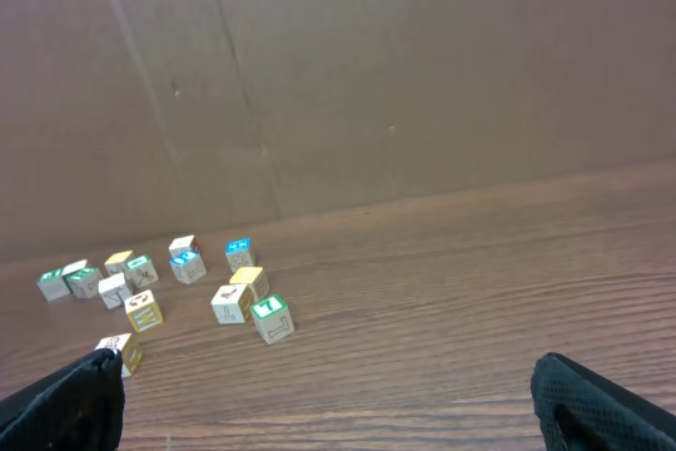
[request] Would a small move of the gripper to the camera's left take it farther from the teal-sided cube at [269, 311]?
(1) no
(2) yes
[reply] (1)
[request] To keep the pale wooden cube at [144, 313] from colliding with the teal-sided cube at [269, 311], which sideways direction in the image should it not be moved, left or right?
(1) right
(2) left
[reply] (1)
